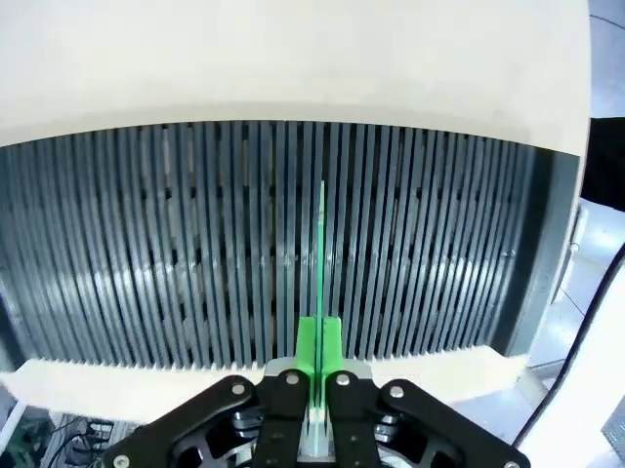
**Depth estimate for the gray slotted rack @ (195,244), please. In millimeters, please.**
214

